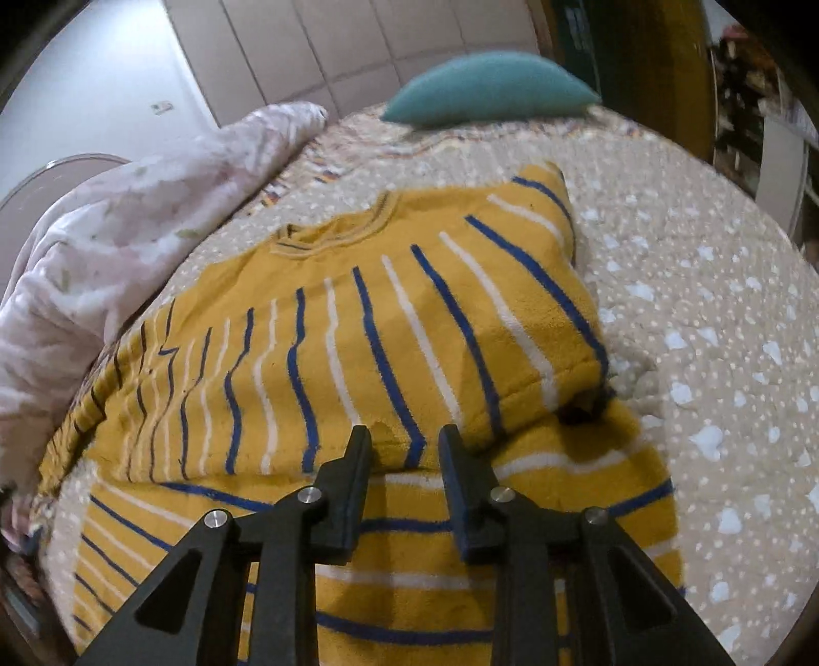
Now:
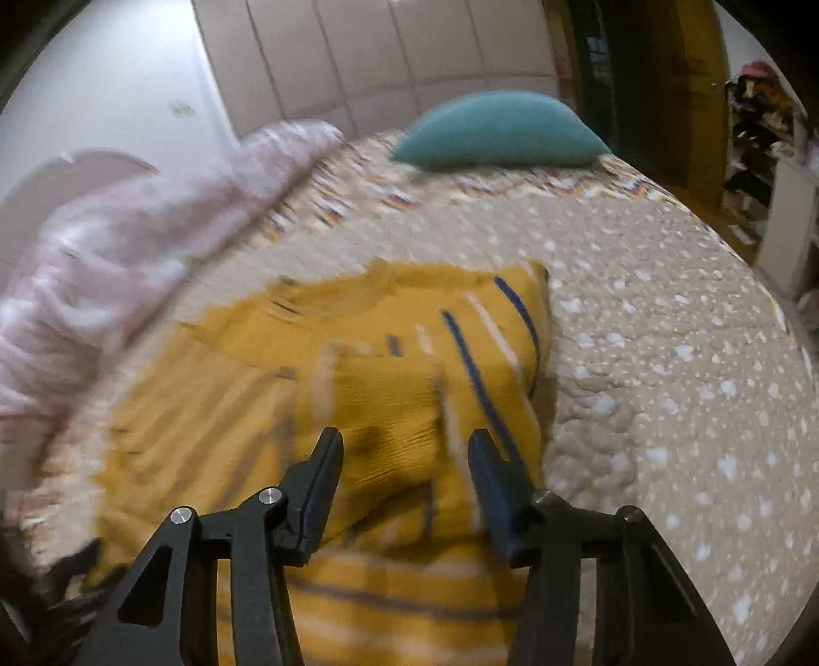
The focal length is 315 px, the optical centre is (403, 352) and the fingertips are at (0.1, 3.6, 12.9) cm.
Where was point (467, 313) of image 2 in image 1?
[493, 212]
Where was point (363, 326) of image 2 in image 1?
[380, 244]
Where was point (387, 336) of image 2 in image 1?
[408, 246]
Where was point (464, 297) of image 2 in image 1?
[486, 200]
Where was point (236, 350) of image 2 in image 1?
[239, 296]
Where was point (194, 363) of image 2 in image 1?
[194, 320]
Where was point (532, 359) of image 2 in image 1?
[570, 231]
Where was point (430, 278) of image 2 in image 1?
[442, 198]
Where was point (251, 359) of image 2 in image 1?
[257, 297]
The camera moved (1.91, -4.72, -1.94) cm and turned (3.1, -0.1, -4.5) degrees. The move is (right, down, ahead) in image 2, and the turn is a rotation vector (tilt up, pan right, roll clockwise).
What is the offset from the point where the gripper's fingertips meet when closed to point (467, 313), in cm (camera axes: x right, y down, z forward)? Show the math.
Same point in image 1: (493, 212)
Lens distortion: too large to triangulate
Estimated depth ≈ 19.4 cm
Right of the camera = (x − centre x) × depth / focal length = (467 − 403) × 19.4 / 315 = 3.9 cm
Down from the camera = (y − centre y) × depth / focal length = (313 − 352) × 19.4 / 315 = -2.4 cm
Offset = (right, down, depth) − fingertips = (3.9, -2.4, 19.4) − (0.1, 3.6, 12.9) = (3.8, -6.0, 6.5) cm
Would the fingertips close on that exact spot? no
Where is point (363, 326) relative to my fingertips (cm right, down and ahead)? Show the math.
Same point in image 1: (380, 244)
Lens distortion: small
Corrected for the turn = (380, 244) rotated by (-3.1, 0.1, 4.5) degrees = (389, 261)
Disparity in y = 261 − 326 = -65 px
Pixels from centre = 261 − 352 = -91 px
Depth = (focal length × move down − pixels from centre × move ahead) / disparity = (315 × (-4.72) − (-91) × (-1.94)) / (-65) = (-1486.8 − 176.54) / (-65) = -1663.34 / (-65) = 25.6 cm
Right of the camera = (x − centre x) × depth / focal length = (363 − 403) × 25.6 / 315 = -3.3 cm
Down from the camera = (y − centre y) × depth / focal length = (326 − 352) × 25.6 / 315 = -2.1 cm
Offset = (right, down, depth) − fingertips = (-3.3, -2.1, 25.6) − (0.1, 3.6, 12.9) = (-3.4, -5.7, 12.7) cm
Would the fingertips close on that exact spot? no
